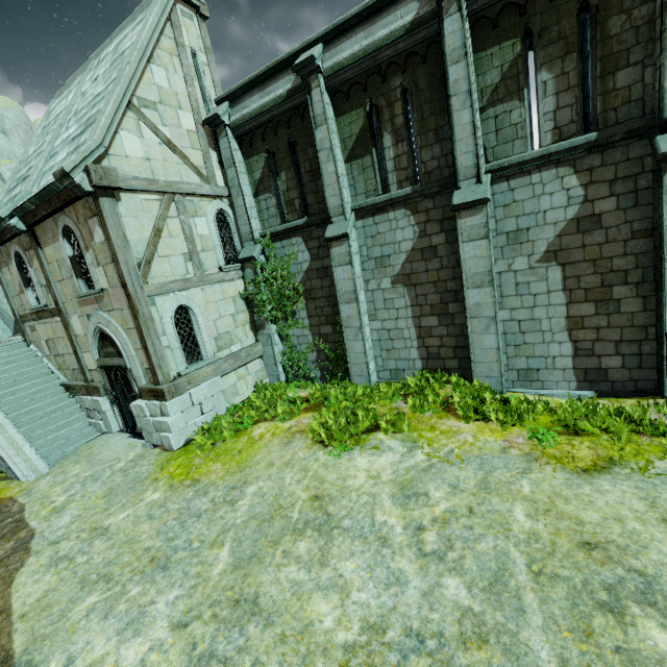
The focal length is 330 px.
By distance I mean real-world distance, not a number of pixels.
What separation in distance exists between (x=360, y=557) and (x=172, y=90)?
13.2m

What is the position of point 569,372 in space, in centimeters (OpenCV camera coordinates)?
(575, 95, 812)

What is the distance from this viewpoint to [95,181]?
26.0 feet

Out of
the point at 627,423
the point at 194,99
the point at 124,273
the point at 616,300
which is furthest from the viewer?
the point at 194,99

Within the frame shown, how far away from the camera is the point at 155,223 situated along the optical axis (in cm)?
945

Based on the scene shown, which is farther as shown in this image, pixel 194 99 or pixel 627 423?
pixel 194 99

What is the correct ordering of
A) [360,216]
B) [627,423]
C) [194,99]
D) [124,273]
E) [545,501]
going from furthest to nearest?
[194,99] → [360,216] → [124,273] → [627,423] → [545,501]

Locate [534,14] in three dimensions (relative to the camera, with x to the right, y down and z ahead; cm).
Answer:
(421, -670, 699)

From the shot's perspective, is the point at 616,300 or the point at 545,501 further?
the point at 616,300

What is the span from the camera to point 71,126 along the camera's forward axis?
10586 millimetres

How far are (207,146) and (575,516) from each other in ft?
43.7

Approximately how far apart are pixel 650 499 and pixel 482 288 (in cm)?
505

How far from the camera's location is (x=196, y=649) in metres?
4.24

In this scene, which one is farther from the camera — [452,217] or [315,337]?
[315,337]

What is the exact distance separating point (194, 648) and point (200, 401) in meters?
6.33

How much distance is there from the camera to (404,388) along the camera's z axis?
9.30 m

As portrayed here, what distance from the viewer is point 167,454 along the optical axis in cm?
934

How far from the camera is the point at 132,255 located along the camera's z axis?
8.83m

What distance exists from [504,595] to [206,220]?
1164cm

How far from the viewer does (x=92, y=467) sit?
31.6ft

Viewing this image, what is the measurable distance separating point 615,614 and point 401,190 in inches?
352

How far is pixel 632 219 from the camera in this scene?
23.0ft

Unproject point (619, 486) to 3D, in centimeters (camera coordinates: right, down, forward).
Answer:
(421, 224, 490)
